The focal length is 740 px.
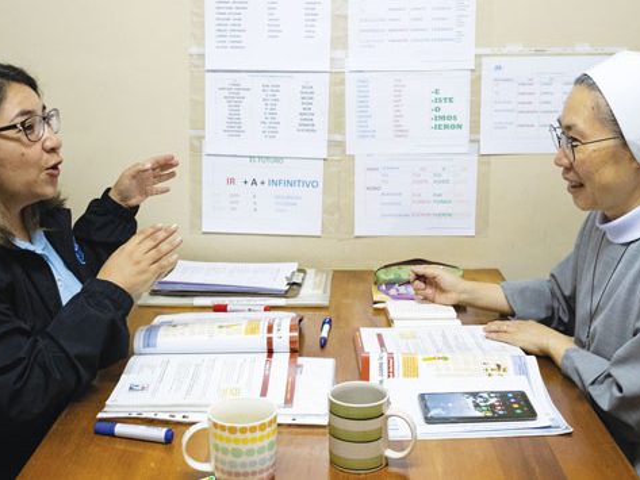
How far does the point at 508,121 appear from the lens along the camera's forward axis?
6.62ft

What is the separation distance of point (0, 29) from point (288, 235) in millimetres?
977

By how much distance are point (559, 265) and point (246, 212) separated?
86 cm

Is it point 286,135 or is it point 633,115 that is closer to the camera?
point 633,115

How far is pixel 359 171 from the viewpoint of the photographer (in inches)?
81.1

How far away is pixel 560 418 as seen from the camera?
116 centimetres

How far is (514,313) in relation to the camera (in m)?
1.68

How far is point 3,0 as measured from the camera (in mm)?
2010

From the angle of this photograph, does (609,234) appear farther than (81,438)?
Yes

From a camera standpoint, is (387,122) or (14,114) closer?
(14,114)

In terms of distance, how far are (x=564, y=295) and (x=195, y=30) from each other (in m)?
1.17

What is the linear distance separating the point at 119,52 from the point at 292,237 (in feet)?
2.29

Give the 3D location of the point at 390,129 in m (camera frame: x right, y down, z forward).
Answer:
(0.19, -0.30, 2.03)

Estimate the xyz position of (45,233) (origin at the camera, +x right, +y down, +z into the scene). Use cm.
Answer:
(-60, -1, 162)

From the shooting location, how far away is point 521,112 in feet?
6.59

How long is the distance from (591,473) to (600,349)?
432 mm

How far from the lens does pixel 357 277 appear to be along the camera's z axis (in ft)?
6.65

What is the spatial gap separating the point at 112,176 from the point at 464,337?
113cm

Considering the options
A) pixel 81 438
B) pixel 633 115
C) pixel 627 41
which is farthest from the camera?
pixel 627 41

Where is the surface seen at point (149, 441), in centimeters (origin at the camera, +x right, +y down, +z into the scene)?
(-26, 30, 111)

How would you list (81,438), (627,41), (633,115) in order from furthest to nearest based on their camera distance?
(627,41)
(633,115)
(81,438)

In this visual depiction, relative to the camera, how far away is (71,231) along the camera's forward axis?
1.66m

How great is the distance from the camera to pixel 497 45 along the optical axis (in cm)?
198
